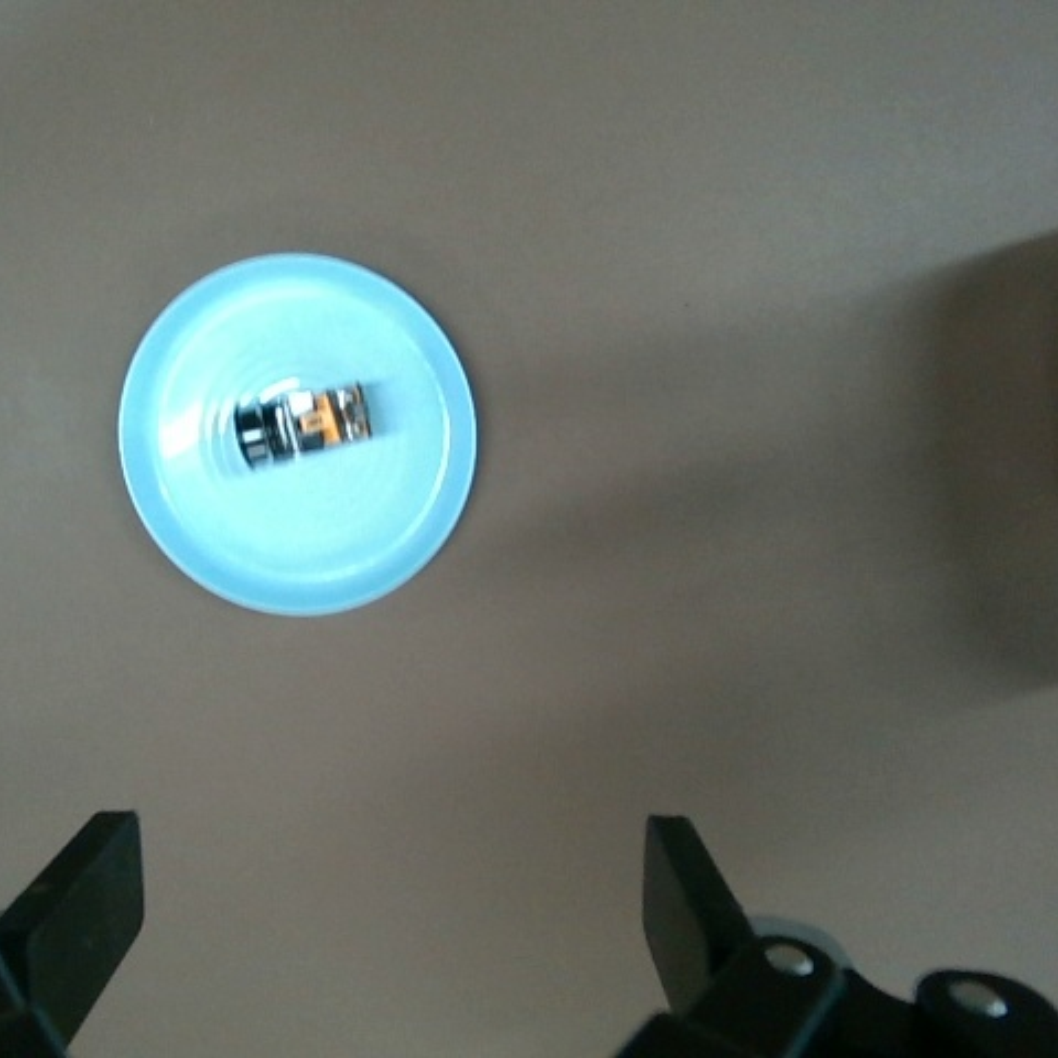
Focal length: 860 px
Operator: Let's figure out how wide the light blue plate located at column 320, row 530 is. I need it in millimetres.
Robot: approximately 186 mm
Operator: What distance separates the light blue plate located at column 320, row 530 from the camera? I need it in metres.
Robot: approximately 0.468 m
